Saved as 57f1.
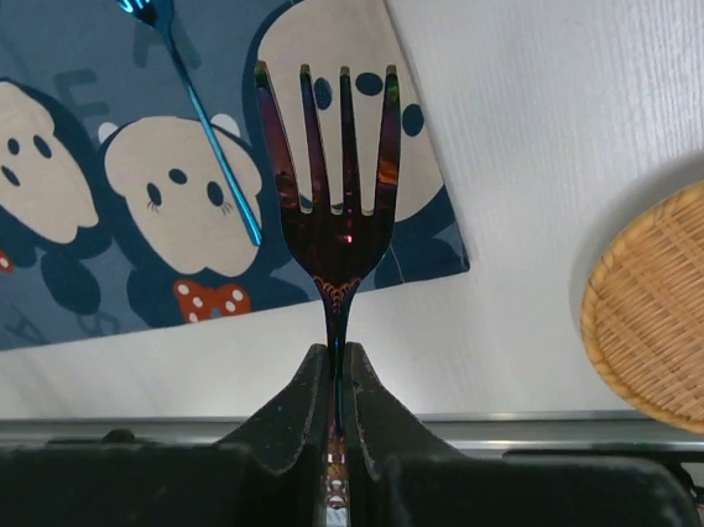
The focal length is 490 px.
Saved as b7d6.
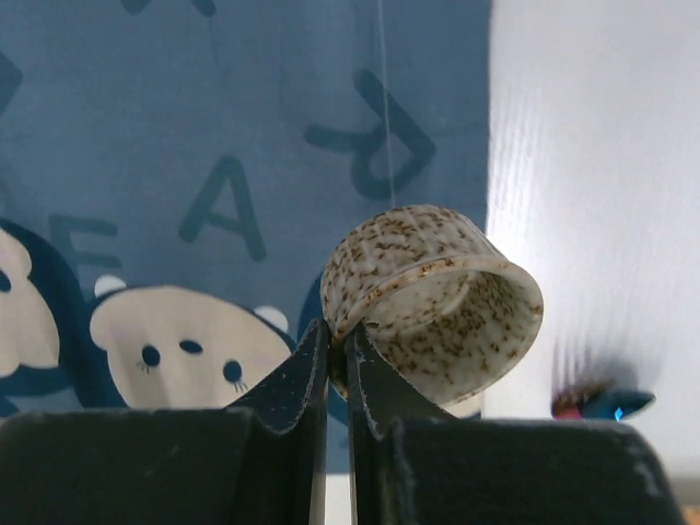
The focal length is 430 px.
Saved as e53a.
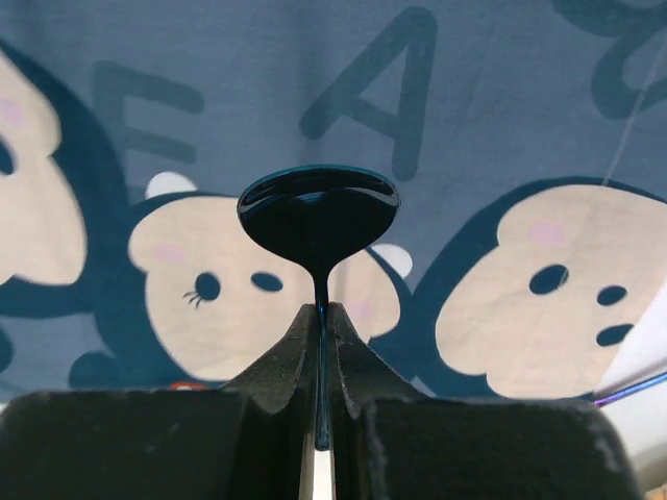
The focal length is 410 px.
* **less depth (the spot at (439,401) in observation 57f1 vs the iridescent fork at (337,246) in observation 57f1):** the iridescent fork at (337,246) in observation 57f1
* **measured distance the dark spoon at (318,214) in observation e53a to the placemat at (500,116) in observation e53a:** 0.086 meters
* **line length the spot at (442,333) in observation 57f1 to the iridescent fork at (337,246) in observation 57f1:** 0.246 meters
